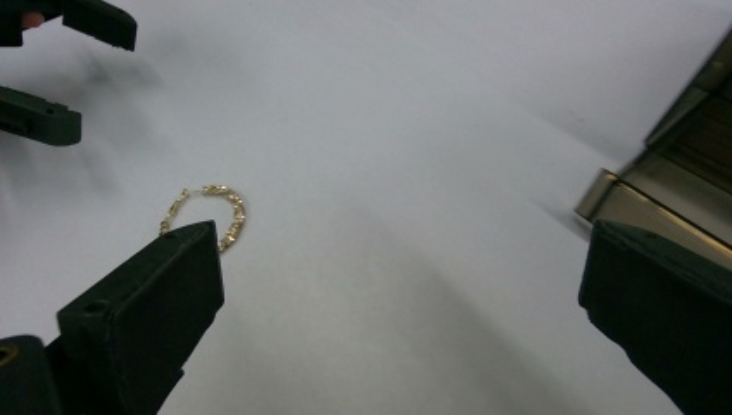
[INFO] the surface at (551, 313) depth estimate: 6 inches
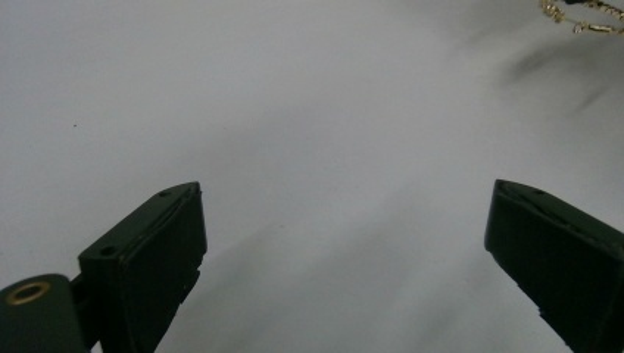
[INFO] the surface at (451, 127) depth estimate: 6 inches
